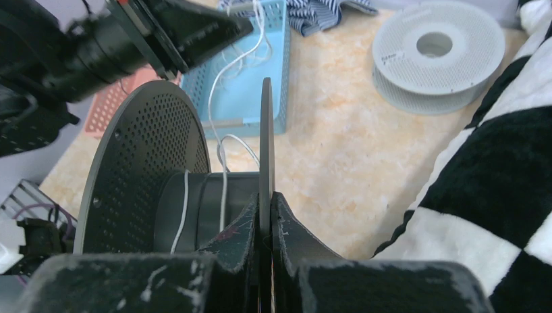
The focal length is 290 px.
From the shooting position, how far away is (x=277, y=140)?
22.50 inches

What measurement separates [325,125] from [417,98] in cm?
16.9

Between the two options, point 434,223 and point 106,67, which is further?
point 434,223

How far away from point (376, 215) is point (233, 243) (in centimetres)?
42.9

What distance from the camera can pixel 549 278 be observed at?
23.0 cm

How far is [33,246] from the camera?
0.453 metres

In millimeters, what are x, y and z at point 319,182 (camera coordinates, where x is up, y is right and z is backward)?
(-46, 77, -515)

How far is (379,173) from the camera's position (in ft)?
1.619

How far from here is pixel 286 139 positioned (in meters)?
0.566

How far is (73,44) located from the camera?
27.0 centimetres

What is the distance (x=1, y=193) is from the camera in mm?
688

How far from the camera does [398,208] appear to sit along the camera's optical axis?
464mm

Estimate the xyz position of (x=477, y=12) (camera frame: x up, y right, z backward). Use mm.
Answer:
(242, 339, -484)

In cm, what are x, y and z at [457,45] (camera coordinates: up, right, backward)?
(18.1, 29.7, -47.2)

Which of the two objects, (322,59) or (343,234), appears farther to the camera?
(322,59)

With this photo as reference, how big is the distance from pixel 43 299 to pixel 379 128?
54.1 cm

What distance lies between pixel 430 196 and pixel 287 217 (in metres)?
0.304

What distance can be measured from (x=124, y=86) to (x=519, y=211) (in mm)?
778

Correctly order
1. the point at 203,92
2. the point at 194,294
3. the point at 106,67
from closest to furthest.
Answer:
the point at 194,294 < the point at 106,67 < the point at 203,92

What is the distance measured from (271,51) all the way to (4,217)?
0.734 meters

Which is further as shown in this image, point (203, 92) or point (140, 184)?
point (203, 92)

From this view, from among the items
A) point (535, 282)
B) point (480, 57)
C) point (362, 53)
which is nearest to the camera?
point (535, 282)

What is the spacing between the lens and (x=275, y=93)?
0.606m
